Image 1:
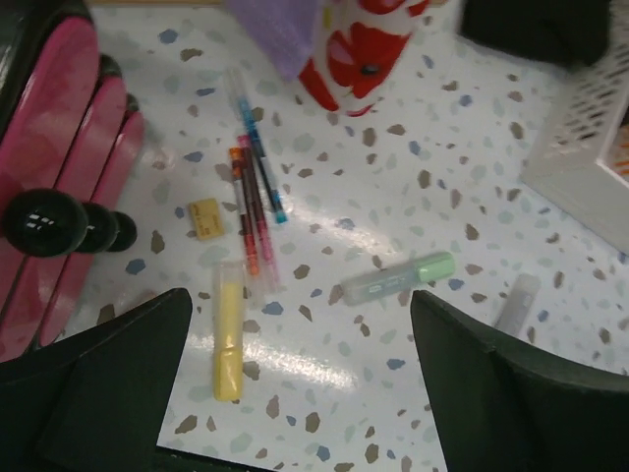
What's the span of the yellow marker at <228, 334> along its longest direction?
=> I'd put the yellow marker at <228, 334> at 11.7 cm.
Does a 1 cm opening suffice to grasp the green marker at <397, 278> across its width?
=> no
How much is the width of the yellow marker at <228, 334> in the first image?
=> 2.3 cm, roughly.
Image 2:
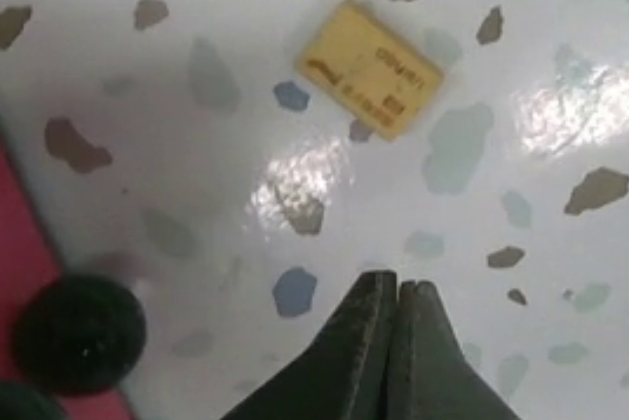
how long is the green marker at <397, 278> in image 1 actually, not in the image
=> It's about 11.4 cm long.
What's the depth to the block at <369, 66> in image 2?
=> Its depth is about 22.9 cm.
